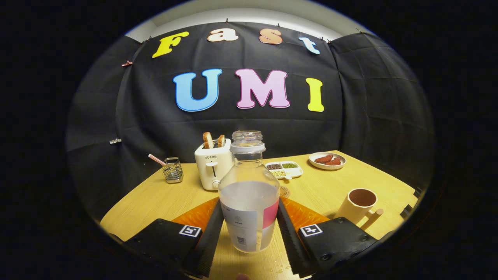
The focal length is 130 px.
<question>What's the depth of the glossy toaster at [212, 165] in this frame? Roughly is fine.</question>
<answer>It's roughly 37 centimetres from the lens.</answer>
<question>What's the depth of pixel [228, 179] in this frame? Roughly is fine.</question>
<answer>It's roughly 12 centimetres from the lens.</answer>
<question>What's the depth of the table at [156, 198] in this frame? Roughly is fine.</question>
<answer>It's roughly 33 centimetres from the lens.</answer>
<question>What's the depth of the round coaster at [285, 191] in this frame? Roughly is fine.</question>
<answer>It's roughly 39 centimetres from the lens.</answer>
